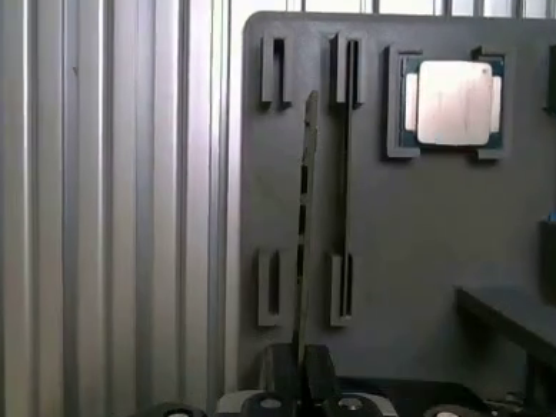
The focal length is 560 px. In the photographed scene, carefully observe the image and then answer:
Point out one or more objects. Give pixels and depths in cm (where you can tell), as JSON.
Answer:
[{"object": "CPU", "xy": [452, 103], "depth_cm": 28.6}, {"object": "ram", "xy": [306, 207]}]

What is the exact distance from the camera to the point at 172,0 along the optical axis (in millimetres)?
293

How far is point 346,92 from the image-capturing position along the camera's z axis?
10.81 inches

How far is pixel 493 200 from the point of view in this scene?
1.003ft

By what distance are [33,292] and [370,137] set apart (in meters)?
0.20

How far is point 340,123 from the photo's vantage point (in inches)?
11.68

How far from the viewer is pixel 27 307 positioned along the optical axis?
0.30 meters

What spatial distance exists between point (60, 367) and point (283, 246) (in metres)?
0.14

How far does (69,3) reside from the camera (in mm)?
292

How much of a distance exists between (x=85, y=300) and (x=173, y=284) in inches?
1.91

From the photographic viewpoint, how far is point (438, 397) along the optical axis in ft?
0.88

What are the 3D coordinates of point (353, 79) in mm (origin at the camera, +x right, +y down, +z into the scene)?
(37, -63, 276)

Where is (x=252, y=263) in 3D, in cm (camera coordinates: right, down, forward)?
(-1.4, 2.9, 30.2)

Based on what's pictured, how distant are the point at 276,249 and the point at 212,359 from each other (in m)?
0.07

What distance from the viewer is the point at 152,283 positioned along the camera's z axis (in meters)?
0.30
